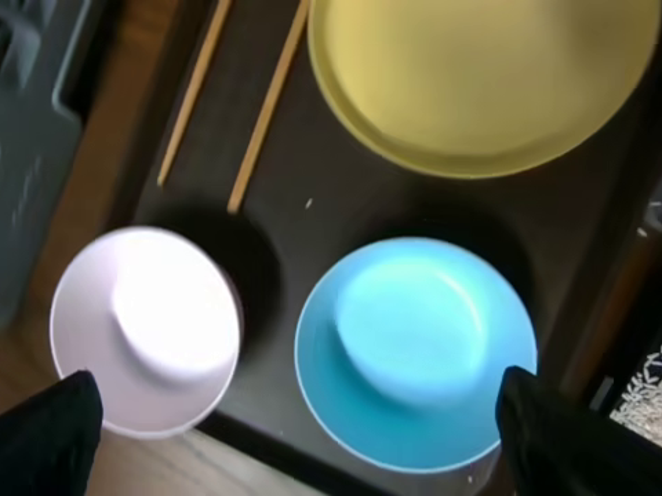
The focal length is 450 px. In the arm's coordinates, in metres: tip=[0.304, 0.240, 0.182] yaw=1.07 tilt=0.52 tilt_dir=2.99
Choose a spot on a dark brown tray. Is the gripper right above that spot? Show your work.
Dark brown tray: pixel (546, 219)
Where the gripper would land: (348, 319)
Offset right in the image: about 0.114 m
Offset up in the image: about 0.060 m
Image right, in the arm's axes = (cos(yaw), sin(yaw)) = (cos(1.07), sin(1.07)) = (0.480, 0.877)
Image up, in the arm's axes = (-sin(yaw), cos(yaw)) = (-0.877, 0.480)
Move = offset right * image right + offset up * image up = 0.114 * (0.480, 0.877) + 0.060 * (-0.877, 0.480) = (0.002, 0.129) m
Goal = tip + move = (0.304, 0.240) + (0.002, 0.129) = (0.306, 0.369) m
Length of the move = sqrt(0.002^2 + 0.129^2) = 0.129 m
Lined up (within 0.02 m)? 0.129 >= 0.02, so no
